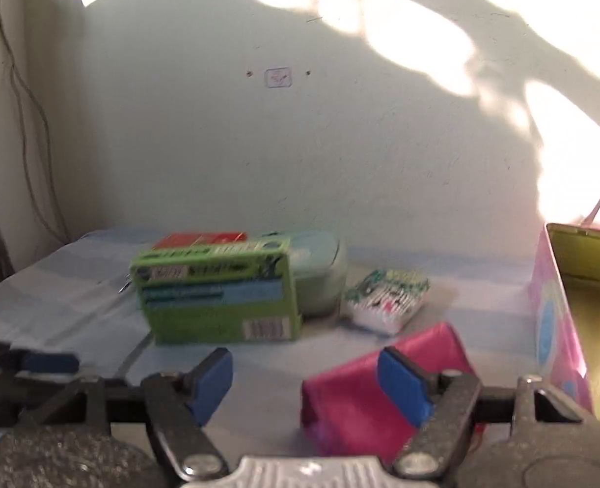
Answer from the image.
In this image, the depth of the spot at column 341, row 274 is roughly 12.7 inches.
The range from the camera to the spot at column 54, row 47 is 20.3 inches.
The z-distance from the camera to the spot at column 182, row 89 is 18.4 inches.
